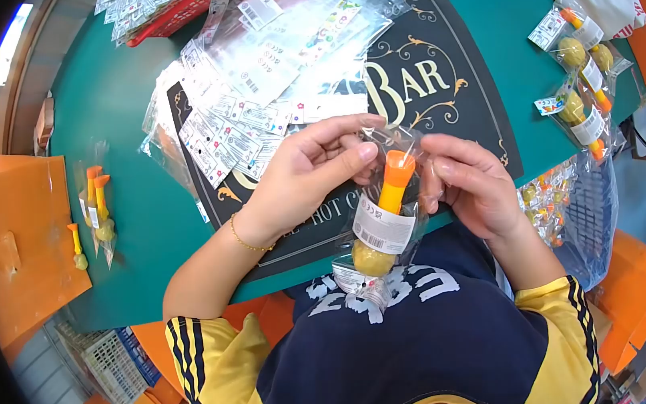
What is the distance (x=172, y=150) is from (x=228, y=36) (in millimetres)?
172

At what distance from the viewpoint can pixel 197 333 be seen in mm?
237

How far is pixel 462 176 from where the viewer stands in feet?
0.553

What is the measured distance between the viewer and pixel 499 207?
16.8 cm

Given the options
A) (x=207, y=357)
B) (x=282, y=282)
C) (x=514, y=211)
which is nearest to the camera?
(x=514, y=211)

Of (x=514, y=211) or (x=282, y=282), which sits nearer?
(x=514, y=211)

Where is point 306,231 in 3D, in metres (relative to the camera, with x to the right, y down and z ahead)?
(-0.019, 0.034, 0.281)

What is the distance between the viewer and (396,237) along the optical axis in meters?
0.199

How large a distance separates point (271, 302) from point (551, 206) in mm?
919

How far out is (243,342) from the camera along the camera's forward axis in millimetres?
253

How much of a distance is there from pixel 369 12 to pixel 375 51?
5.3 centimetres

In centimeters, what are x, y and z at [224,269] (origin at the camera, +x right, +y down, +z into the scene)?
(-10.2, 6.8, 23.3)

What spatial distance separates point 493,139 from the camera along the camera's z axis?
0.221m

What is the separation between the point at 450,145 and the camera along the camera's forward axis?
162 mm

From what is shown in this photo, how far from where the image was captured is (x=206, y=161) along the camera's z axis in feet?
0.929

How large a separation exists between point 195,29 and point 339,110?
0.260 metres

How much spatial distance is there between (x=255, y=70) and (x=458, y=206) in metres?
0.271

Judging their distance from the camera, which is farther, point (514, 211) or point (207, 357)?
point (207, 357)

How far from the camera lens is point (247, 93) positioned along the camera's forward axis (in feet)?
0.839

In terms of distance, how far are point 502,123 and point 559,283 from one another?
0.234 metres

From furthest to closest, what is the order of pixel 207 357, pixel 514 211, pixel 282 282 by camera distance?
pixel 282 282, pixel 207 357, pixel 514 211

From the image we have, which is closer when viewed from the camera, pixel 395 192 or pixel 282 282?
pixel 395 192

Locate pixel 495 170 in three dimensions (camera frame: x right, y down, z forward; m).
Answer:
(0.149, -0.028, 0.175)
